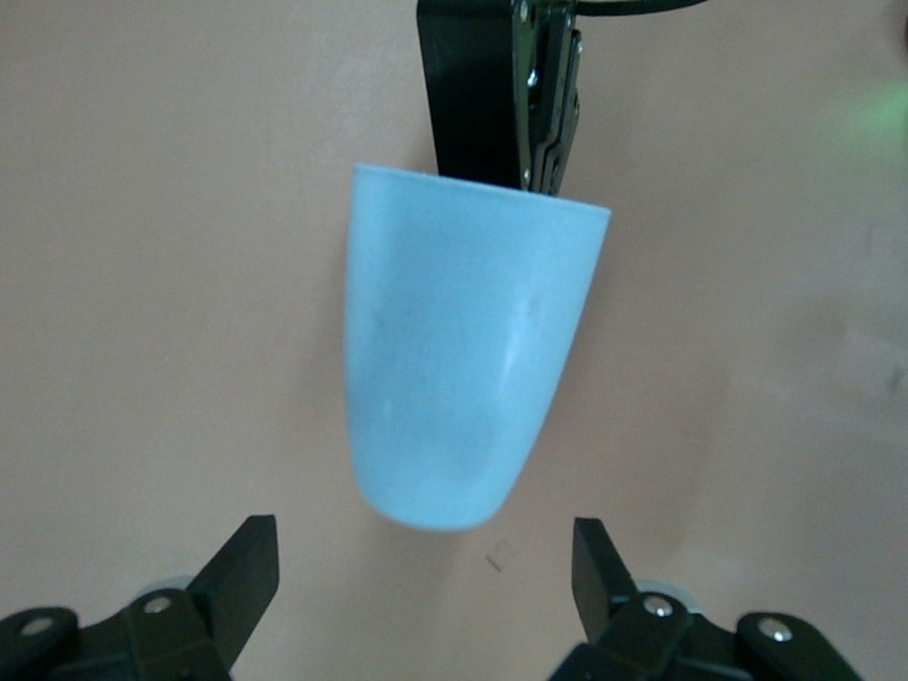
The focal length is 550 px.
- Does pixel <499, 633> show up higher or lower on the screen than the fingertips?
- lower
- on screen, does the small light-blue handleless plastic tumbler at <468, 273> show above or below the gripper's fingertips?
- above
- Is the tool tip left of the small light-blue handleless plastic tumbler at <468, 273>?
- yep
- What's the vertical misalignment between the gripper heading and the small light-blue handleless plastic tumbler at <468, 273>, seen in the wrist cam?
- up: 83mm
